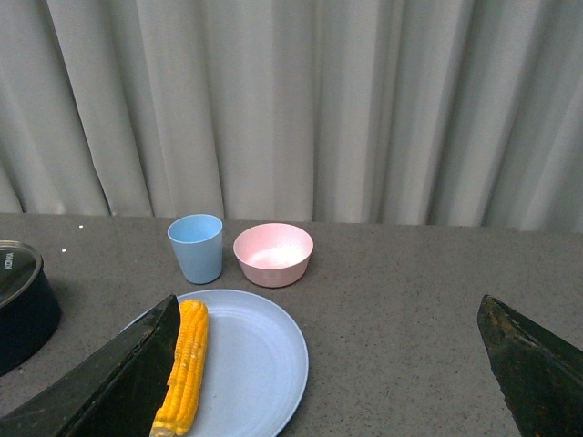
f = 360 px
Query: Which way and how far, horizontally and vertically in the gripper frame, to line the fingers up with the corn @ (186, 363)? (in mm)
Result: To center the corn @ (186, 363) on the tool axis, the gripper moves 115 mm to the left and 234 mm down.
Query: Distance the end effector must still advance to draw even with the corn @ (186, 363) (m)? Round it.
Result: I'd say 0.17 m.
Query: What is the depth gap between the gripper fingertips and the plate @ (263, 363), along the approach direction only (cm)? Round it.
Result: 20 cm ahead.
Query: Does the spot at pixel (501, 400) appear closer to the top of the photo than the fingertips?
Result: No.
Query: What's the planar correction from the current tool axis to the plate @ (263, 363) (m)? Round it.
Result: It's 0.04 m to the left and 0.27 m down.
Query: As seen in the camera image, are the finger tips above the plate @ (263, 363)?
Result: Yes.
